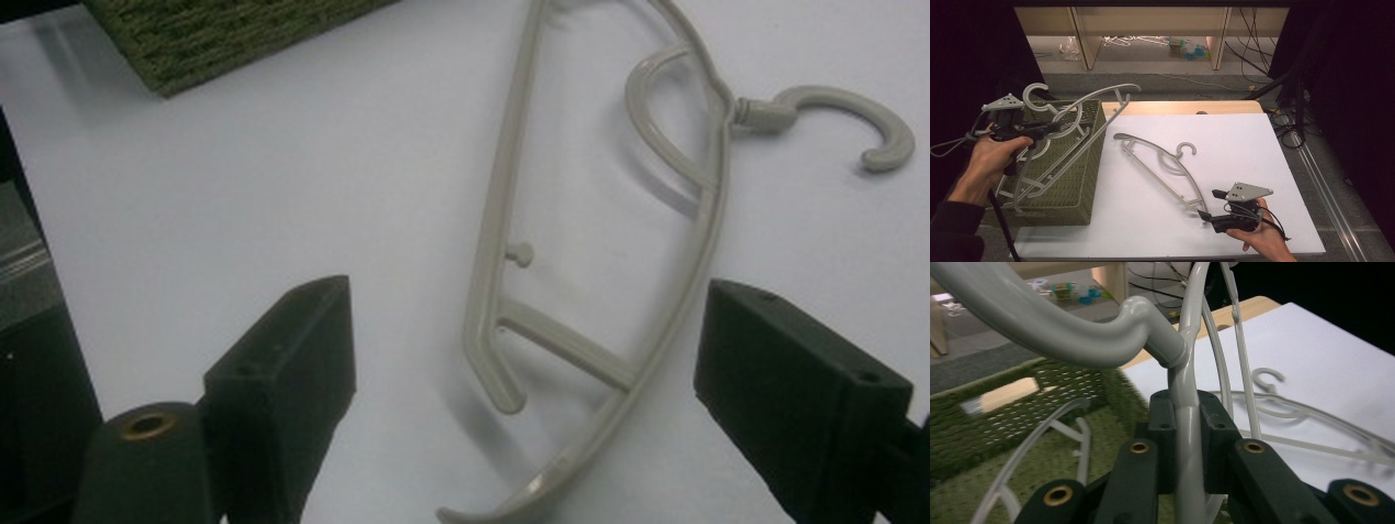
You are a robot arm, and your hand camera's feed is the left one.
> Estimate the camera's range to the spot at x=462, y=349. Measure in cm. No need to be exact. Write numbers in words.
Twenty centimetres
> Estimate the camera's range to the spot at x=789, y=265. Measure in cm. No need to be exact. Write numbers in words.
Twenty-one centimetres
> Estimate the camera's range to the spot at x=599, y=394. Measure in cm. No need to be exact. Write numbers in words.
Eighteen centimetres
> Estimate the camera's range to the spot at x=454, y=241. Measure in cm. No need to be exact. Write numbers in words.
Twenty-three centimetres
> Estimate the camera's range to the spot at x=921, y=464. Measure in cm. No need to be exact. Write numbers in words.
Six centimetres
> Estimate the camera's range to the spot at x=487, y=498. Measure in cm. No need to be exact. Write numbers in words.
Sixteen centimetres
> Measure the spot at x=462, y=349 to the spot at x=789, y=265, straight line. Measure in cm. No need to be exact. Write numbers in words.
Fourteen centimetres
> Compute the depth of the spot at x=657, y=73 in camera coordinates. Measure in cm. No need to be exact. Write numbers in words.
Thirty centimetres
